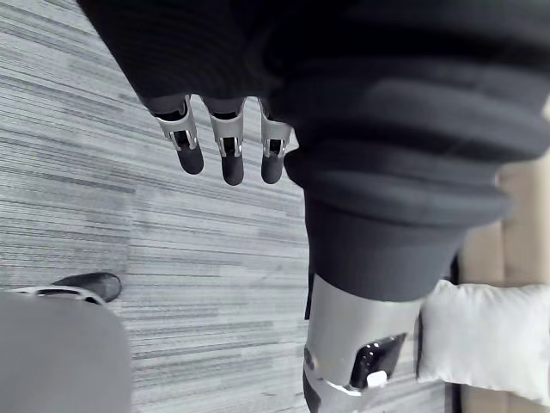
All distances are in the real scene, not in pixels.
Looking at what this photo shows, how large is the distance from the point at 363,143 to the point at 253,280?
0.628 m

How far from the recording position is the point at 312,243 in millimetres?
84

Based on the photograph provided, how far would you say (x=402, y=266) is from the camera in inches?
2.62

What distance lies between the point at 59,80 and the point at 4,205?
0.259 m

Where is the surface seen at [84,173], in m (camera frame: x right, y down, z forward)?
(-0.390, -0.081, 0.513)

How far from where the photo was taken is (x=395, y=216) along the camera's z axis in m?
0.061

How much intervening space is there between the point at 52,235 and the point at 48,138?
0.602 ft

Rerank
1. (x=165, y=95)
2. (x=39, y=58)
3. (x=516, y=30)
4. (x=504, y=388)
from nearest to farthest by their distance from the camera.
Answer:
(x=516, y=30) < (x=165, y=95) < (x=39, y=58) < (x=504, y=388)

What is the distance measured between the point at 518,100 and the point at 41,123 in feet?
2.245

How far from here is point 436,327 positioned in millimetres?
990

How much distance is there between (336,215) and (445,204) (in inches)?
0.98

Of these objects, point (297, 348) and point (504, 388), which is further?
point (504, 388)

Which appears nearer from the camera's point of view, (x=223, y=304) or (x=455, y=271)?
(x=223, y=304)

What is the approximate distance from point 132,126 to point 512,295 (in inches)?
51.94

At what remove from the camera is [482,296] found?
3.295 feet

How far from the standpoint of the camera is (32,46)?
49.5 cm

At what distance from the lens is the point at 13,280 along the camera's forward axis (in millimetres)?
450

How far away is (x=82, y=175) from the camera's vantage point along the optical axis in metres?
0.511

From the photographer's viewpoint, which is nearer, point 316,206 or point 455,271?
point 316,206

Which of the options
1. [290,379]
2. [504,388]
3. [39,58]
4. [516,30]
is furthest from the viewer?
[504,388]

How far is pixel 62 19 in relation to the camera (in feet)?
1.716

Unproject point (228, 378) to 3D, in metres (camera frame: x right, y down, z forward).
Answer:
(-0.127, 0.382, 0.608)

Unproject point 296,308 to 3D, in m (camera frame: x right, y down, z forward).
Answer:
(0.037, 0.256, 0.706)
